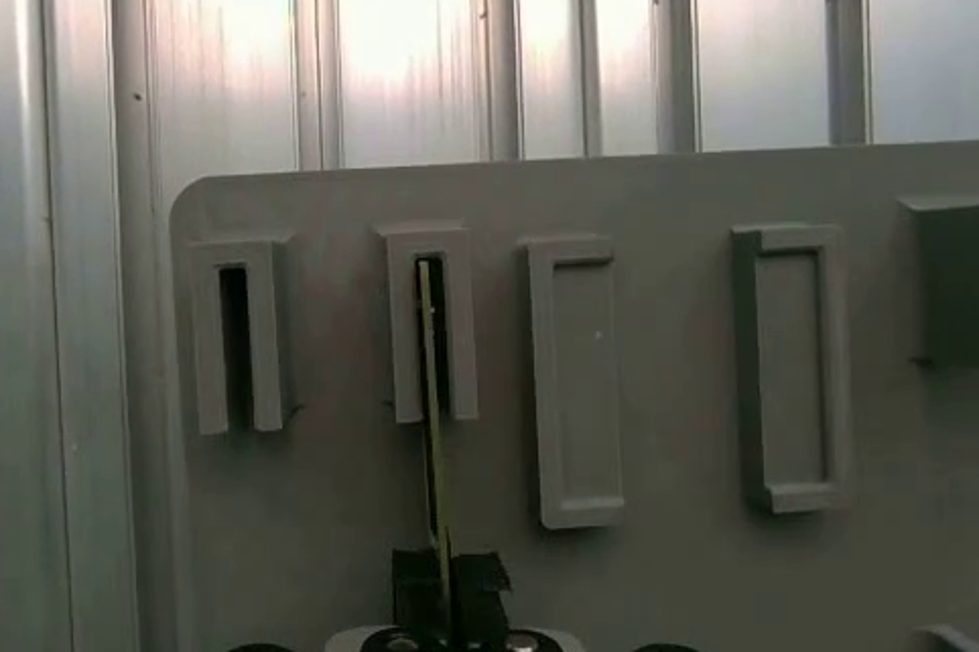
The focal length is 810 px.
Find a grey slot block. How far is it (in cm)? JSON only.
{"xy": [569, 271], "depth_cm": 16.2}
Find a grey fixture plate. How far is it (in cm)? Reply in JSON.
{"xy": [813, 596], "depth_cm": 17.4}
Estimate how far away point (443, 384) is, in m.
0.153
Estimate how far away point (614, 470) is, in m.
0.164
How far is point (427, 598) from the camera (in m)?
0.137
